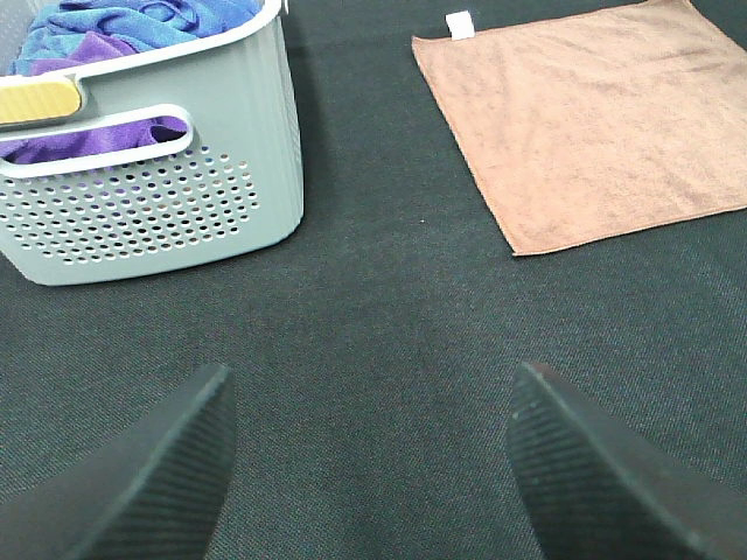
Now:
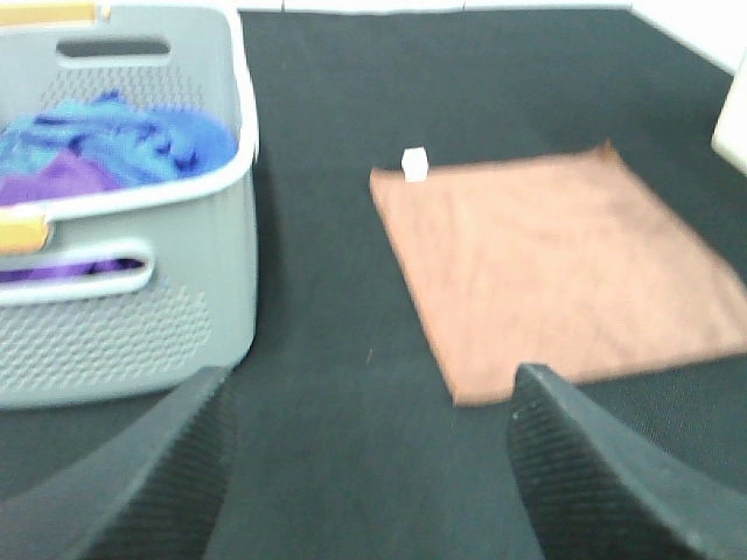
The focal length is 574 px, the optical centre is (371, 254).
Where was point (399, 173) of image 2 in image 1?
[444, 39]
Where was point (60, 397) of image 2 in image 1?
[122, 272]
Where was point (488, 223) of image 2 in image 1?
[543, 80]
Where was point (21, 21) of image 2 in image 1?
out of view
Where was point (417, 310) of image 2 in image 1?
[470, 174]
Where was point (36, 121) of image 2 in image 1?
[61, 8]
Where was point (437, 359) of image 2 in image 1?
[493, 219]
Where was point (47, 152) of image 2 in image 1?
[75, 35]
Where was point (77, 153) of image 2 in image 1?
[106, 34]
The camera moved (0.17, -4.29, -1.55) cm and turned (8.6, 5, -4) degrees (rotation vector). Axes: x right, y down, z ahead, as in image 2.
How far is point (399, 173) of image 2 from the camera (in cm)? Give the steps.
Same point in image 1: (444, 39)
Lens distortion: small
Without the rotation = (444, 39) rotated by (-8.6, -5, 4) degrees = (403, 137)
Disparity in y = 137 - 173 = -36 px
Pixels from centre = 137 - 254 = -117 px
Depth = (focal length * move down - pixels from centre * move ahead) / disparity = (574 * (-4.29) - (-117) * (-1.55)) / (-36) = (-2462.46 - 181.35) / (-36) = -2643.81 / (-36) = 73.4 cm
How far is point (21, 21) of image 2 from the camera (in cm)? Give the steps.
Same point in image 1: out of view, so can't triangulate
Estimated depth ~ 59.0 cm
